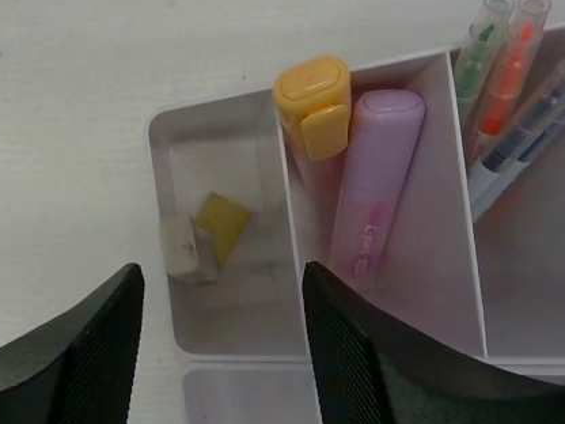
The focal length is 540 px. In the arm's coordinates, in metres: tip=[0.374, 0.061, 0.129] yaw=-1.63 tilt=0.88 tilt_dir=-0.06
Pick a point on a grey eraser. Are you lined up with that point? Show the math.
Grey eraser: pixel (186, 249)
Where the gripper would land if lowered vertically: (225, 237)
Gap right in the image ≈ -0.017 m
Gap up in the image ≈ -0.003 m
Image right, in the arm's axes = (cos(yaw), sin(yaw)) = (cos(-1.63), sin(-1.63)) = (-0.059, -0.998)
Image up, in the arm's axes = (-sin(yaw), cos(yaw)) = (0.998, -0.059)
Move = gap right * image right + gap up * image up = -0.017 * (-0.059, -0.998) + (-0.003) * (0.998, -0.059) = (-0.002, 0.017) m
Goal = tip + move = (0.374, 0.061) + (-0.002, 0.017) = (0.372, 0.078) m
Length of the move = sqrt((-0.002)^2 + 0.017^2) = 0.017 m
Lined up (within 0.02 m)? 0.017 < 0.02, so yes
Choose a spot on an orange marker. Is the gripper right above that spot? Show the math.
Orange marker: pixel (314, 106)
Where the gripper would land if lowered vertically: (225, 237)
Gap right in the image ≈ 0.026 m
Gap up in the image ≈ 0.046 m
Image right, in the arm's axes = (cos(yaw), sin(yaw)) = (cos(-1.63), sin(-1.63)) = (-0.059, -0.998)
Image up, in the arm's axes = (-sin(yaw), cos(yaw)) = (0.998, -0.059)
Move = gap right * image right + gap up * image up = 0.026 * (-0.059, -0.998) + 0.046 * (0.998, -0.059) = (0.044, -0.029) m
Goal = tip + move = (0.374, 0.061) + (0.044, -0.029) = (0.418, 0.032) m
Length of the move = sqrt(0.044^2 + (-0.029)^2) = 0.053 m
Lined up (within 0.02 m)? 0.053 >= 0.02, so no
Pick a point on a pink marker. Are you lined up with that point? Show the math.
Pink marker: pixel (378, 182)
Where the gripper would land if lowered vertically: (225, 237)
Gap right in the image ≈ 0.056 m
Gap up in the image ≈ 0.024 m
Image right, in the arm's axes = (cos(yaw), sin(yaw)) = (cos(-1.63), sin(-1.63)) = (-0.059, -0.998)
Image up, in the arm's axes = (-sin(yaw), cos(yaw)) = (0.998, -0.059)
Move = gap right * image right + gap up * image up = 0.056 * (-0.059, -0.998) + 0.024 * (0.998, -0.059) = (0.021, -0.057) m
Goal = tip + move = (0.374, 0.061) + (0.021, -0.057) = (0.395, 0.004) m
Length of the move = sqrt(0.021^2 + (-0.057)^2) = 0.061 m
Lined up (within 0.02 m)? 0.061 >= 0.02, so no
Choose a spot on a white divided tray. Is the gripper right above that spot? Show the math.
White divided tray: pixel (190, 124)
Where the gripper would land if lowered vertically: (225, 237)
Gap right in the image ≈ -0.014 m
Gap up in the image ≈ 0.048 m
Image right, in the arm's axes = (cos(yaw), sin(yaw)) = (cos(-1.63), sin(-1.63)) = (-0.059, -0.998)
Image up, in the arm's axes = (-sin(yaw), cos(yaw)) = (0.998, -0.059)
Move = gap right * image right + gap up * image up = -0.014 * (-0.059, -0.998) + 0.048 * (0.998, -0.059) = (0.049, 0.011) m
Goal = tip + move = (0.374, 0.061) + (0.049, 0.011) = (0.423, 0.072) m
Length of the move = sqrt(0.049^2 + 0.011^2) = 0.050 m
Lined up (within 0.02 m)? 0.050 >= 0.02, so no
